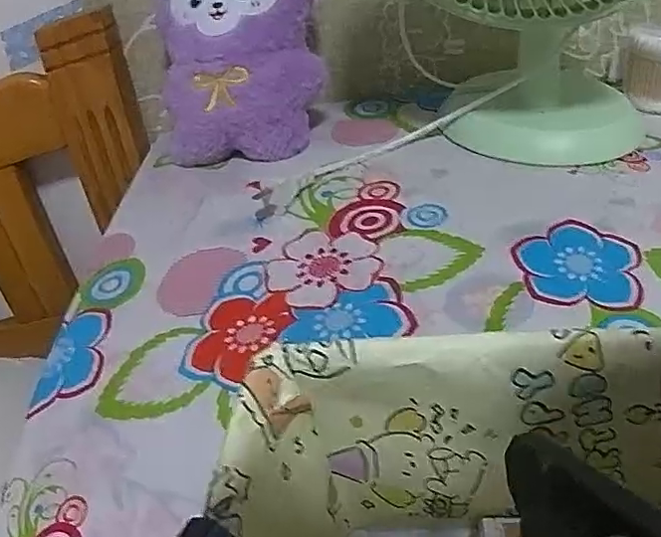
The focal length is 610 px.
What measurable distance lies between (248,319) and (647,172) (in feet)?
1.001

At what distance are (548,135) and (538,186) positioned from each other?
0.052 m

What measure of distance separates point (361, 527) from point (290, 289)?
17.2 cm

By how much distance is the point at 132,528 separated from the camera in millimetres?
237

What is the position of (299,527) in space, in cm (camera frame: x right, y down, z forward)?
(-1.0, 7.2, 16.1)

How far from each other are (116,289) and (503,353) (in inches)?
11.52

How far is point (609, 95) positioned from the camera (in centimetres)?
47.9

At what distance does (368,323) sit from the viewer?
0.318m

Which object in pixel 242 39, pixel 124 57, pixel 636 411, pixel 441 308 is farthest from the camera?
pixel 124 57

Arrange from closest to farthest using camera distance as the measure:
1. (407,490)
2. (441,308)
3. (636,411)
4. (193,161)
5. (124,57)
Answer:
(636,411) → (407,490) → (441,308) → (193,161) → (124,57)

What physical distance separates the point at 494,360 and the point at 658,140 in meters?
0.395

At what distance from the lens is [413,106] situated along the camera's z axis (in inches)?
21.54

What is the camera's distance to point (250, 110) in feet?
1.534

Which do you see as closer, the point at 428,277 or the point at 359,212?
the point at 428,277

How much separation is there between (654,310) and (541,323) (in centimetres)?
6.5

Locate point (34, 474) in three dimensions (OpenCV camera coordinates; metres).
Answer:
(-0.152, 0.095, 0.269)

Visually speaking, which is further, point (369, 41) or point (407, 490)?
point (369, 41)

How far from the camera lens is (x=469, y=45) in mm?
551

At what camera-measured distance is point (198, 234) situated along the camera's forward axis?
41.9 cm

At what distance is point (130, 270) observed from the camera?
1.303ft

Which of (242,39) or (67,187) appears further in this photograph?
(67,187)

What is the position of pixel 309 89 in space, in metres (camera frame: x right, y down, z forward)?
(-0.020, -0.144, 0.478)

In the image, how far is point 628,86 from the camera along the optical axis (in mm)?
511
